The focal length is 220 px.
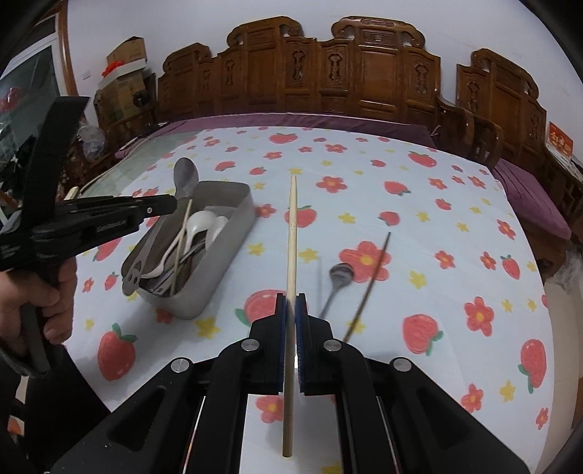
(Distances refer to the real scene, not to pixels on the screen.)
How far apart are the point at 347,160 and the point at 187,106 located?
162.1 centimetres

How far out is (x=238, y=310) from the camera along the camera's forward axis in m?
0.254

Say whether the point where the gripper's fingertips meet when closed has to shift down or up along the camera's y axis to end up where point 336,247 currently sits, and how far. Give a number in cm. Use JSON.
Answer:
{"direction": "up", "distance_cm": 3.4}

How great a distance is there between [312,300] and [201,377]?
0.202 meters

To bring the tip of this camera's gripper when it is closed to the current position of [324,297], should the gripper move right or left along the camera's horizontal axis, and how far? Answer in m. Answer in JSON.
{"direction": "right", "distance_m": 0.038}

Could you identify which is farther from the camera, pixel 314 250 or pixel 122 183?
pixel 122 183

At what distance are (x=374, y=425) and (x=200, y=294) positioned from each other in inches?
9.42

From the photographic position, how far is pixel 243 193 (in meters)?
0.350

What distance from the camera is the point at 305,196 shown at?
39.1 centimetres

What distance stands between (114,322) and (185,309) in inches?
5.67

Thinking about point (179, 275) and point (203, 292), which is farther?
point (179, 275)

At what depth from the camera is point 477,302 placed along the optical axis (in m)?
0.220

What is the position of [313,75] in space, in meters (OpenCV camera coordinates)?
(0.133, -0.989, 1.027)

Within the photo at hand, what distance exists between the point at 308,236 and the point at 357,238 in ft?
0.237

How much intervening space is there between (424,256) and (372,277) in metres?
0.092

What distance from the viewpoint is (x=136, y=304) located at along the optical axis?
0.863ft

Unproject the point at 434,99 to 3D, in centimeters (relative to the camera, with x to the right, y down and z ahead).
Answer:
(78.0, -79.8, 83.9)

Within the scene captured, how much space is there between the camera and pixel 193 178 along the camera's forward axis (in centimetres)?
23.3

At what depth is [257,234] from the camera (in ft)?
1.101

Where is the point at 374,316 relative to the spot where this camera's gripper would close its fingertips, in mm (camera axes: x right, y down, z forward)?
(94, 43, 105)

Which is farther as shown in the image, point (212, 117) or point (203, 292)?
point (212, 117)

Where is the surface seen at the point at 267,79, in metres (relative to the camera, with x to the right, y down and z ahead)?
(-0.142, -1.042, 1.123)

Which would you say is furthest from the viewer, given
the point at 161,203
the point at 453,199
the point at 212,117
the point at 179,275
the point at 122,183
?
the point at 212,117

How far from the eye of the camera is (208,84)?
4.103ft

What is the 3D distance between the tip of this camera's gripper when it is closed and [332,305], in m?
0.133

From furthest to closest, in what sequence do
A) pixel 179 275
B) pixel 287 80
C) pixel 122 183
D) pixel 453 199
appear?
pixel 287 80, pixel 122 183, pixel 453 199, pixel 179 275

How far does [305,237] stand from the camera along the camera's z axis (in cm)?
32.5
